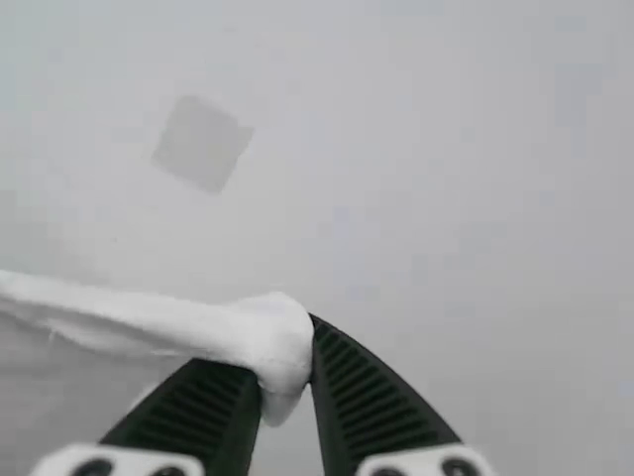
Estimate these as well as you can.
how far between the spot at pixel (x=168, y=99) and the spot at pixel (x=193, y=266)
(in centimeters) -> Roughly 12.3 cm
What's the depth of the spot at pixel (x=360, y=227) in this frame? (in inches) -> Roughly 14.2 in
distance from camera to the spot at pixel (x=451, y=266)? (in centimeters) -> Roughly 38.0 cm
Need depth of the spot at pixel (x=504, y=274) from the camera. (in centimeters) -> Roughly 39.1 cm
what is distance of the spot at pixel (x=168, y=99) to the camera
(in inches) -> Roughly 12.8 in
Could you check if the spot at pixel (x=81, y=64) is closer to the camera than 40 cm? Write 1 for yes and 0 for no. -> 1
